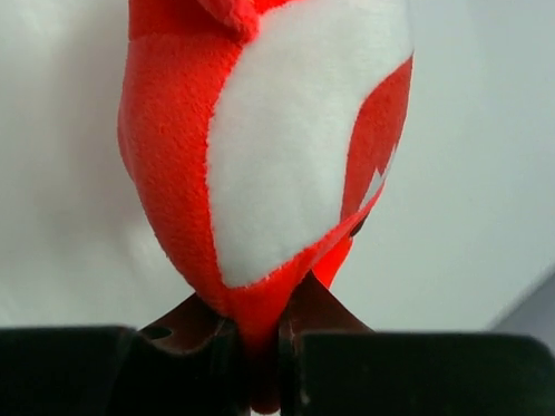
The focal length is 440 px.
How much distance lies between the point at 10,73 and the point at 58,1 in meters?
0.049

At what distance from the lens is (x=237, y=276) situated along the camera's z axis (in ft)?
0.285

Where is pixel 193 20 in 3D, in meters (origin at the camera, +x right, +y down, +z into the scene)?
(-0.016, -0.036, 0.084)

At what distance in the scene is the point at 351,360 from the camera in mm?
33

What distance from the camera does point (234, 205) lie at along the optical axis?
3.33 inches

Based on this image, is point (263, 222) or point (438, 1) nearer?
point (263, 222)

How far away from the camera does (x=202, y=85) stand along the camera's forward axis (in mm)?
83

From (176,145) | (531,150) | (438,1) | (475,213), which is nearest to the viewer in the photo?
(176,145)

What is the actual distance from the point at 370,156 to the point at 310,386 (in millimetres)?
80

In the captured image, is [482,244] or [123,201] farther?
[482,244]

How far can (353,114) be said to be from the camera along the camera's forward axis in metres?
0.096

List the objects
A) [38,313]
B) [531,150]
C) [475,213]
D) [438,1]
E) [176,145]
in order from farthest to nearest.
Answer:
[531,150] > [475,213] > [438,1] > [38,313] > [176,145]

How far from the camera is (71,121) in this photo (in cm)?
25.3

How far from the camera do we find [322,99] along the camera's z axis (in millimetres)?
91

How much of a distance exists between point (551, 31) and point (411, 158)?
258 mm

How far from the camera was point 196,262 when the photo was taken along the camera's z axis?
87mm

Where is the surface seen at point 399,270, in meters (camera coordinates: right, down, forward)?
(0.107, 0.055, 0.388)

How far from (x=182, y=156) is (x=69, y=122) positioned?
20.2 cm

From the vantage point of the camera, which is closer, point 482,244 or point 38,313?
point 38,313

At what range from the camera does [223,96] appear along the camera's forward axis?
0.083 m

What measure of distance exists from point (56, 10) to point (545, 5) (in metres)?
0.487

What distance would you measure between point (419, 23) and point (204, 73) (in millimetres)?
351

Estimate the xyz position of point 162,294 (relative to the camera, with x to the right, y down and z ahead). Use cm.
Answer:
(-7.4, 5.6, 28.7)
